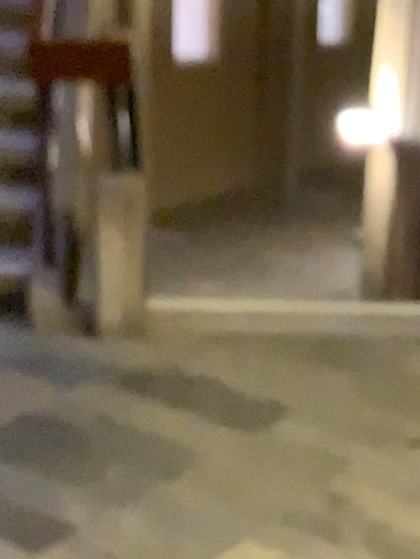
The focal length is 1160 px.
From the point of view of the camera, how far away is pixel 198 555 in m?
2.53

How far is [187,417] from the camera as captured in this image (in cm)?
326

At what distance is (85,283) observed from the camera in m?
3.80

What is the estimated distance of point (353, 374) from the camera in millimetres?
3601
